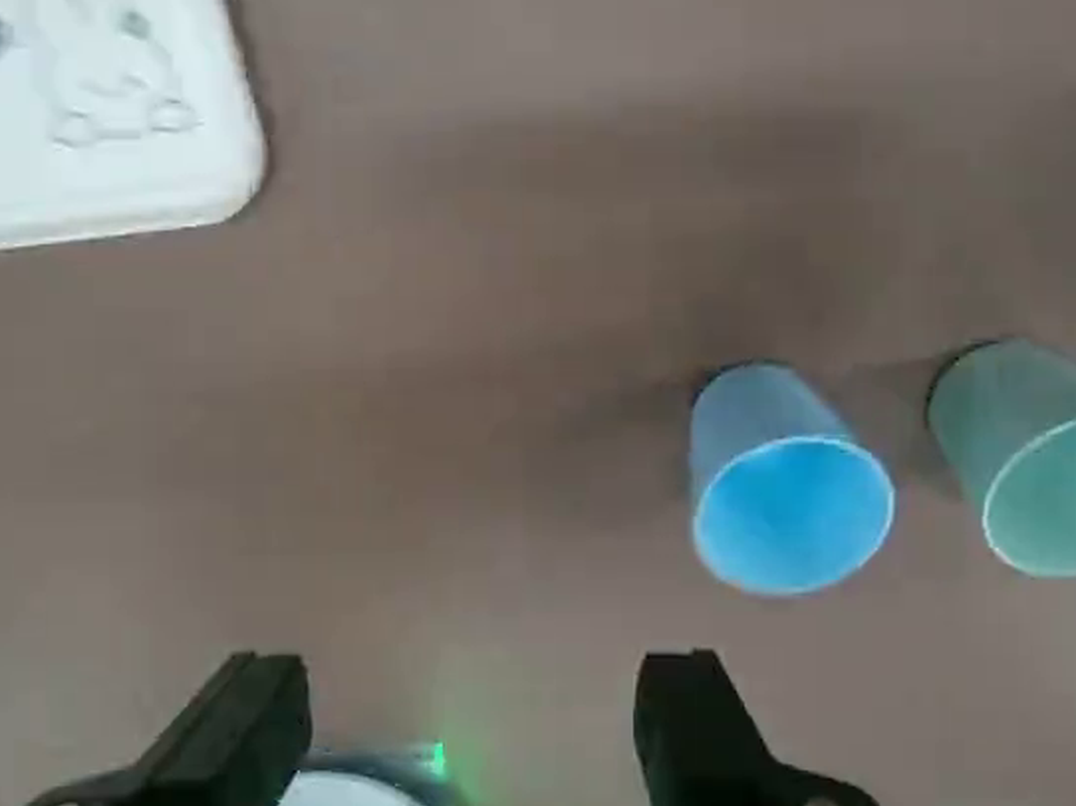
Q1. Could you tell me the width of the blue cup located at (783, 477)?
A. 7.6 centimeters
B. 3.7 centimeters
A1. A

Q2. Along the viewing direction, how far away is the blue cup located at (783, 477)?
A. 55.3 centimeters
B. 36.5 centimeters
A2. B

